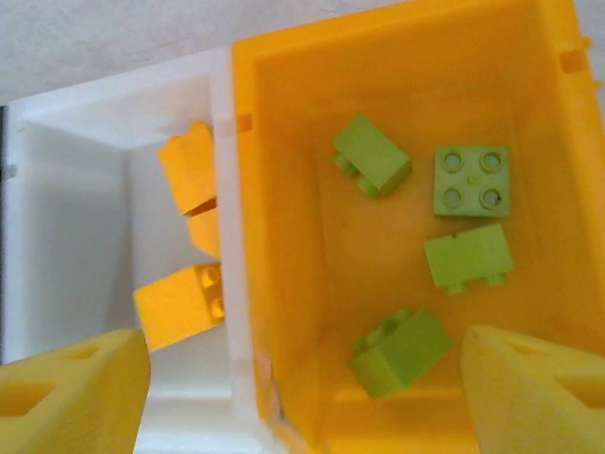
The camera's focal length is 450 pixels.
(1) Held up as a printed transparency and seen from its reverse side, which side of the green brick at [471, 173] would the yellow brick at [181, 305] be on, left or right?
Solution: right
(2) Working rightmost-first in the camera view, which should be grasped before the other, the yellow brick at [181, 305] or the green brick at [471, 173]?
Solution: the green brick
